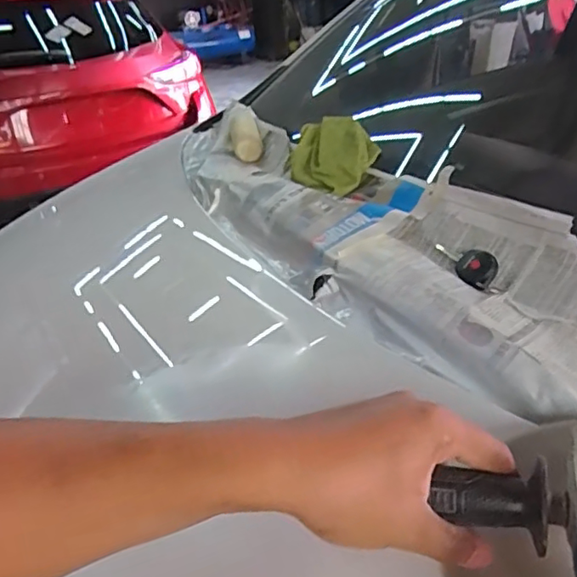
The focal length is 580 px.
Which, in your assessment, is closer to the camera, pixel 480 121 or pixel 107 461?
pixel 107 461

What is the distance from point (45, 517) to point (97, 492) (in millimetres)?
28

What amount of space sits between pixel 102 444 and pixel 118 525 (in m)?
0.042

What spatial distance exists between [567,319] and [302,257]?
324mm

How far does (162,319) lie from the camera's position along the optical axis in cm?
200.4

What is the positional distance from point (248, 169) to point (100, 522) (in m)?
0.808

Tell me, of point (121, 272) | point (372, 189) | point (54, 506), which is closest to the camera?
point (54, 506)

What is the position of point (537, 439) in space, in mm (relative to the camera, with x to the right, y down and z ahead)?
(201, 122, 459)

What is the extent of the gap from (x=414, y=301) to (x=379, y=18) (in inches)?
55.83

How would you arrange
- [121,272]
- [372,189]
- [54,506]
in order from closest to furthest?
[54,506] < [372,189] < [121,272]

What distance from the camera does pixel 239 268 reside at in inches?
75.54

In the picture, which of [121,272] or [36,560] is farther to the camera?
[121,272]

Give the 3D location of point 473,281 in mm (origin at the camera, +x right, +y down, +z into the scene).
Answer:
(201, -7, 624)

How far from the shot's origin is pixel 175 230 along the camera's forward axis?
1.924m

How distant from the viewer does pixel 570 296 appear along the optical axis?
0.570 m

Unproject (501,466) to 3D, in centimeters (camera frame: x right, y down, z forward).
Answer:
(12.0, 10.0, 32.0)

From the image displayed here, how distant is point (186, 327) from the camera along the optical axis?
203.3 cm

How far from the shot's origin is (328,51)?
1563 mm

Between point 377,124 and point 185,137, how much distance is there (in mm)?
580

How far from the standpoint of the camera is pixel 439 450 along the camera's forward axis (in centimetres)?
30.5

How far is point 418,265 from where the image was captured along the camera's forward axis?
660 mm

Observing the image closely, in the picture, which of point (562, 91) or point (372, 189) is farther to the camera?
point (562, 91)

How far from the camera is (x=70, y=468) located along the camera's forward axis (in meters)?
0.294
